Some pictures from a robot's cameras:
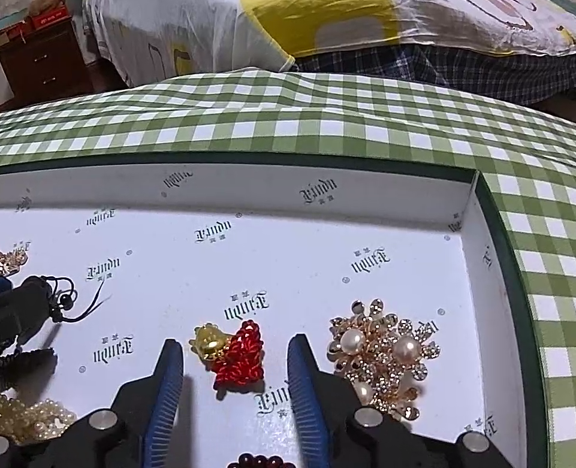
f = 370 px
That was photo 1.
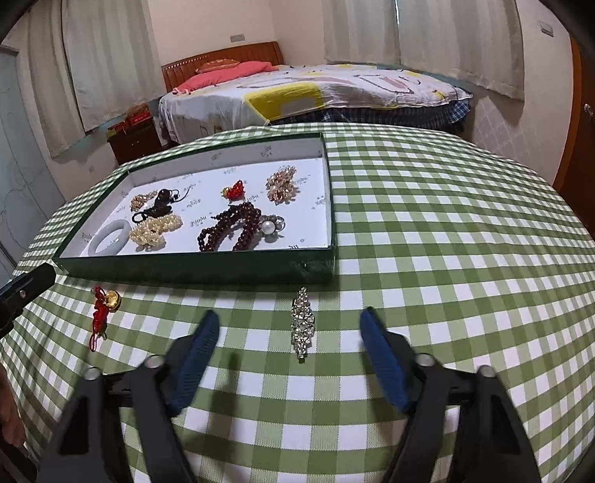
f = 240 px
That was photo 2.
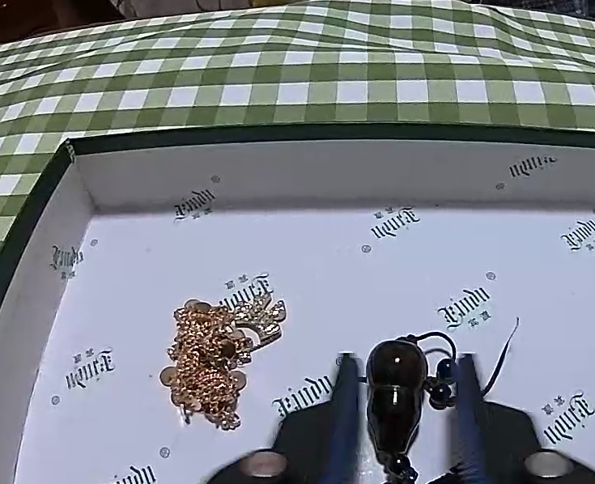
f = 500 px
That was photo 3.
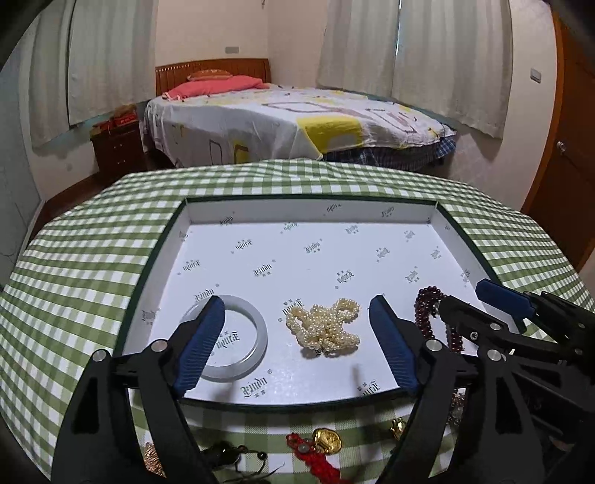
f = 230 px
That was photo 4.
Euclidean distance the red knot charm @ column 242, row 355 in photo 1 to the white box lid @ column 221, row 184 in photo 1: 4 inches
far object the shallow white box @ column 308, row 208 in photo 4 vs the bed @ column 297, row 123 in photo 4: the bed
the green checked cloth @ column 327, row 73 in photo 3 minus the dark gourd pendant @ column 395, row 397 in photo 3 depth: 5 inches
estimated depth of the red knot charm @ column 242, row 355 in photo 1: 5 inches
